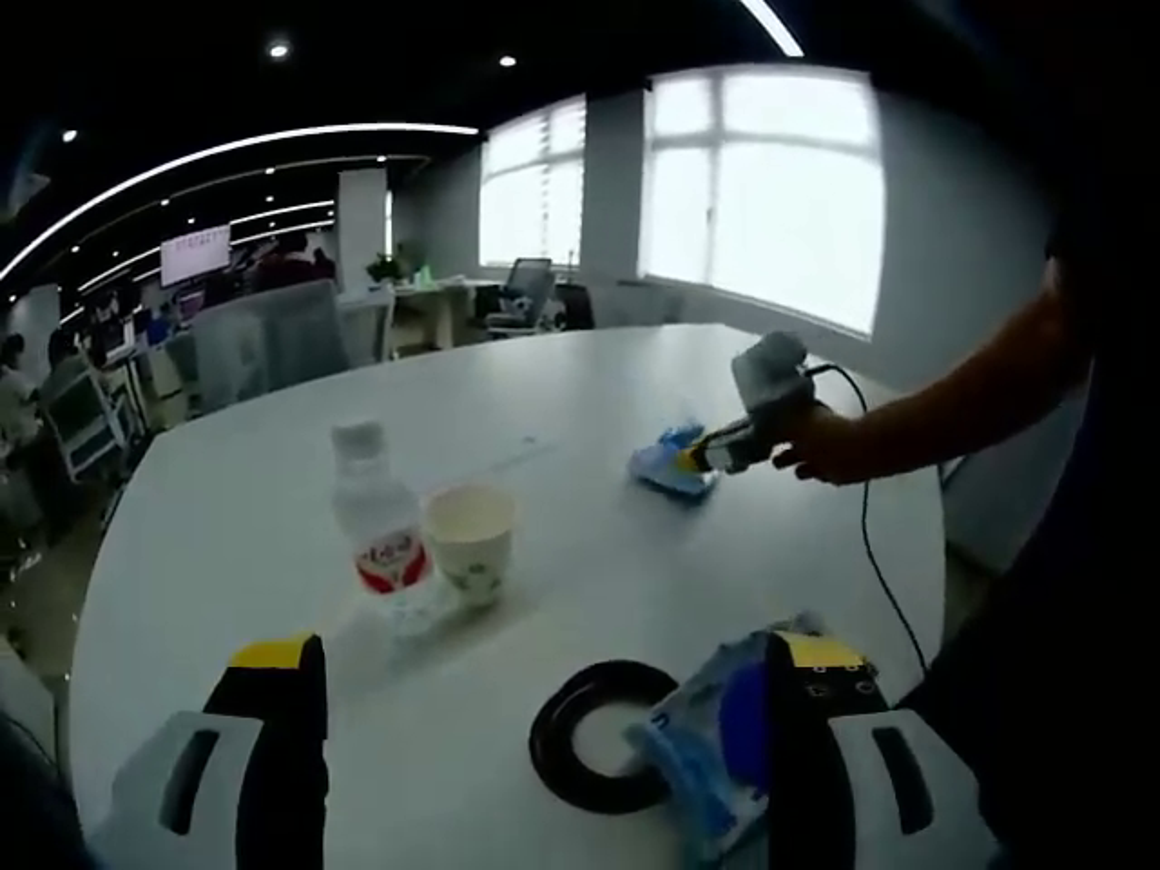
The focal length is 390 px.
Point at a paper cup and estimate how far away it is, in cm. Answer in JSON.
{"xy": [468, 517], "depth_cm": 28.4}
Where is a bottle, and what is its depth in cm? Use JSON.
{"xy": [376, 508], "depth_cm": 20.8}
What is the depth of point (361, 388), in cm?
73.2
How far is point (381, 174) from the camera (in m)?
3.80
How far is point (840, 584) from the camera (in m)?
0.30
